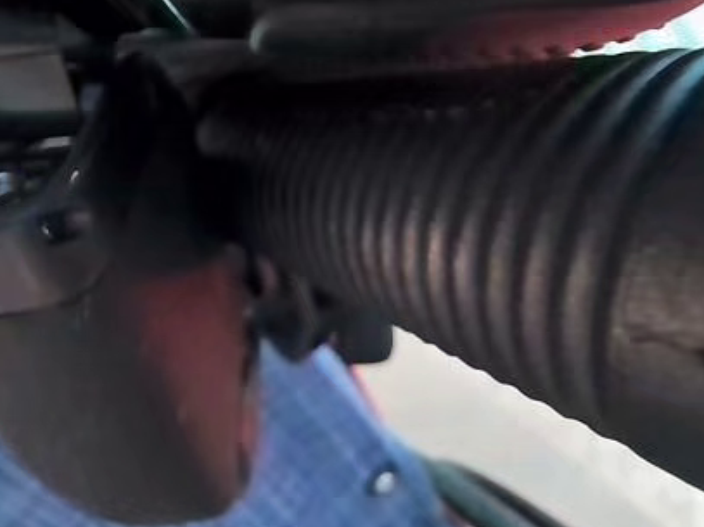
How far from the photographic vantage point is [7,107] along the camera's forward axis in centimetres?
4.9

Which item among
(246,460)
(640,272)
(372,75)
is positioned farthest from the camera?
(246,460)

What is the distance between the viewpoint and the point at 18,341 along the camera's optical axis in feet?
0.174

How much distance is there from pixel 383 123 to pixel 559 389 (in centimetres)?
2.8

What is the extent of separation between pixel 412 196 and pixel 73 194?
3.3 cm

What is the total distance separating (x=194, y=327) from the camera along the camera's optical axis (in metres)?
0.066

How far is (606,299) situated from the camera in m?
0.038

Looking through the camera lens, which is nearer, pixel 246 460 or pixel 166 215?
pixel 166 215

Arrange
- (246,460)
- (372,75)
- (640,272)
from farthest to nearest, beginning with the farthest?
(246,460), (372,75), (640,272)

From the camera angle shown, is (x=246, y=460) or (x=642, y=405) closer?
(x=642, y=405)

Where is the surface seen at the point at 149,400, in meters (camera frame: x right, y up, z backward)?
(-0.025, -0.017, -0.061)

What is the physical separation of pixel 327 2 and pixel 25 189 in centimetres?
3.4

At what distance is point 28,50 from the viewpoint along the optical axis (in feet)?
0.159

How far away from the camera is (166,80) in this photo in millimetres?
59

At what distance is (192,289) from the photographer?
0.214 feet

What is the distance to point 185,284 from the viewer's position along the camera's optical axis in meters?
0.064

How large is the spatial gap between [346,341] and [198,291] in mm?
36

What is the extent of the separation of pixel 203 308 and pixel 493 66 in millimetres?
44

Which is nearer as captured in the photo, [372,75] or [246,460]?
[372,75]

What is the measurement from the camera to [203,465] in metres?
0.069

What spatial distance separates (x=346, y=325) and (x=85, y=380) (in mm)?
44

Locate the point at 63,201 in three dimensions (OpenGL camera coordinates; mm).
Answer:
(-28, 6, -48)

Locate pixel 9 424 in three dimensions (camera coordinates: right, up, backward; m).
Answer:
(-0.041, -0.019, -0.059)
